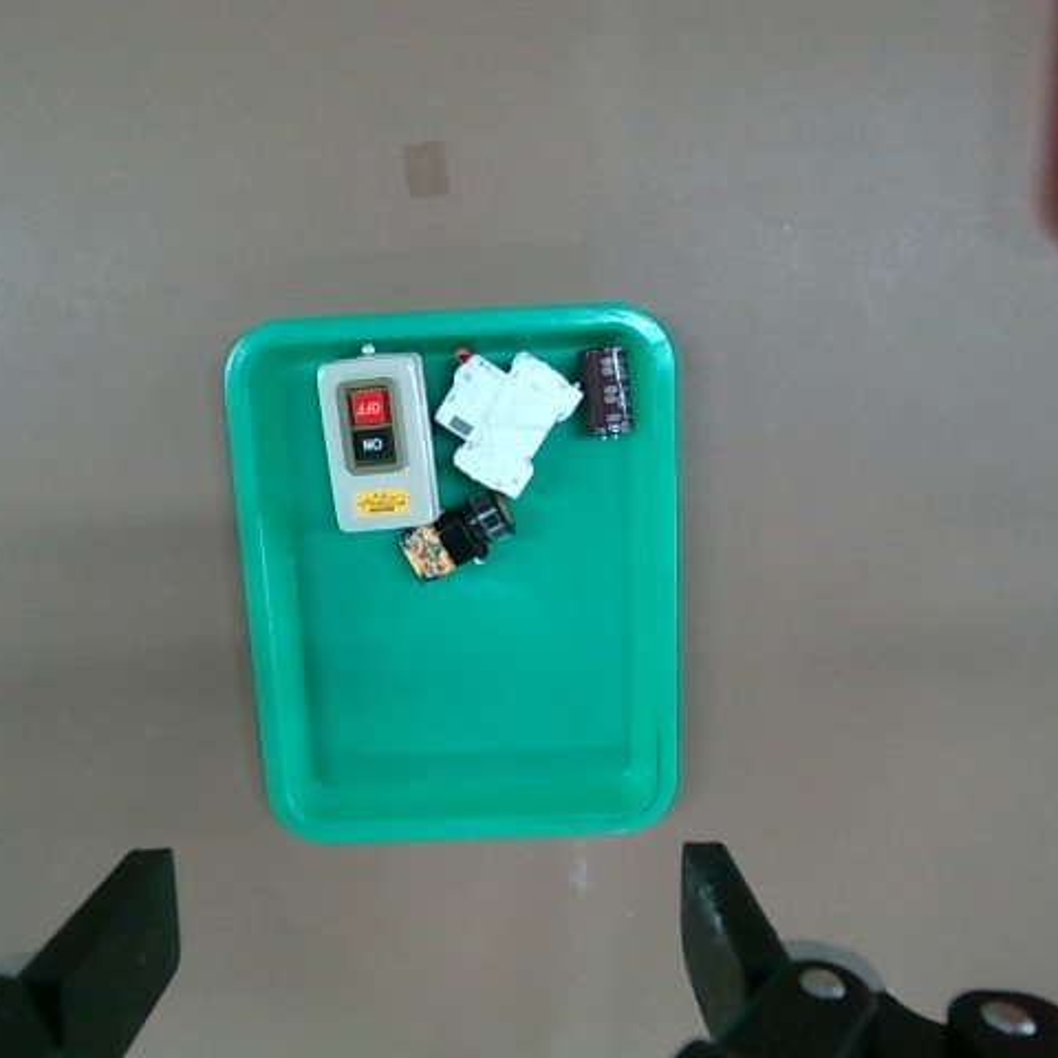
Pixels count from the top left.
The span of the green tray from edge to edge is 10.4 in.
